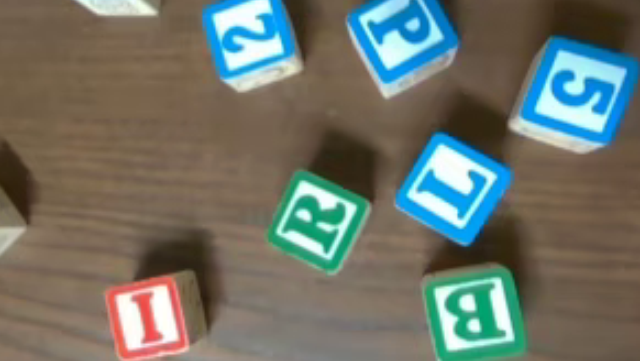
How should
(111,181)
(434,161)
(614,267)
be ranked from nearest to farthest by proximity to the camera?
(434,161), (614,267), (111,181)

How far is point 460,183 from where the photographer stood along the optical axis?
26.0 cm

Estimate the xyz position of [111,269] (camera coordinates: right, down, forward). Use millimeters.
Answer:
(-92, 39, 303)

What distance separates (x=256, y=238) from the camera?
11.69 inches

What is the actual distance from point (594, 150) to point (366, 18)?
0.323ft

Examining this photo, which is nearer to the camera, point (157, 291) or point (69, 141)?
point (157, 291)

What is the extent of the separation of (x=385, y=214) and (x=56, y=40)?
16.5 centimetres

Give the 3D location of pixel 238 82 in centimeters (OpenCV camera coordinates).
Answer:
(-3.3, -3.8, 28.0)

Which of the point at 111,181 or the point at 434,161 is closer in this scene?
the point at 434,161

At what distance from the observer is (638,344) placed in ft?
0.92

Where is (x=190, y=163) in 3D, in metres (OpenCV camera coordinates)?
(-0.056, -0.007, 0.302)

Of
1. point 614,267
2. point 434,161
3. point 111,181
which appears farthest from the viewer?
point 111,181

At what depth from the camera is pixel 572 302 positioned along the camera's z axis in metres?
0.28

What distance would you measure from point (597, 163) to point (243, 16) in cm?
14.2

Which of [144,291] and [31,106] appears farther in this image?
[31,106]

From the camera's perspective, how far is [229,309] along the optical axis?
296 mm

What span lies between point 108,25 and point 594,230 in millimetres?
214

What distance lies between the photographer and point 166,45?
1.004 feet

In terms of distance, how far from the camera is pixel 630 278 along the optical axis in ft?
0.93

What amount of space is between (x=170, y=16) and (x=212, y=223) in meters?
0.09

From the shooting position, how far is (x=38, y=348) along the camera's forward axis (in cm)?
30.4

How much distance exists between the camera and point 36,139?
0.31 metres

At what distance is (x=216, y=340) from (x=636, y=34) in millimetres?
198
